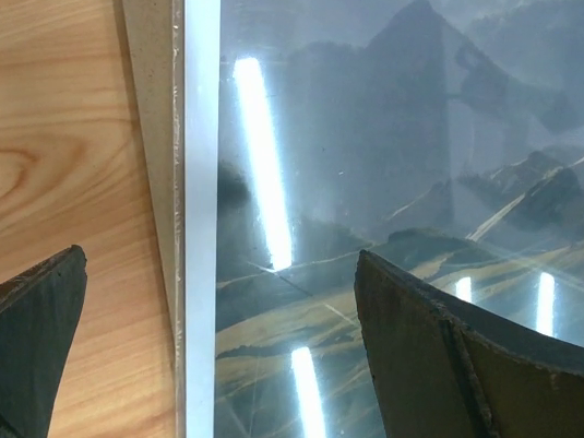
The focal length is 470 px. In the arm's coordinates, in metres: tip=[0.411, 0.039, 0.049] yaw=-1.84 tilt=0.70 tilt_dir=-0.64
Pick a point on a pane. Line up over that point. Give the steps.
Pane: at (450, 74)
Spot straight below the gripper: (193, 230)
Offset right in the picture ≈ 0.109 m
Offset up in the picture ≈ 0.060 m
Picture right, in the arm's axes = (cos(yaw), sin(yaw)) = (cos(-1.84), sin(-1.84)) = (-0.266, -0.964)
Picture up, in the arm's axes = (-sin(yaw), cos(yaw)) = (0.964, -0.266)
Move = offset right × picture right + offset up × picture up = 0.109 × (-0.266, -0.964) + 0.060 × (0.964, -0.266) = (0.029, -0.121) m
Target = tip + move = (0.411, 0.039) + (0.029, -0.121) = (0.440, -0.082) m
Distance to move = √(0.029² + (-0.121)²) = 0.124 m
Lined up to begin with (within 0.02 m)? 0.124 ≥ 0.02, so no
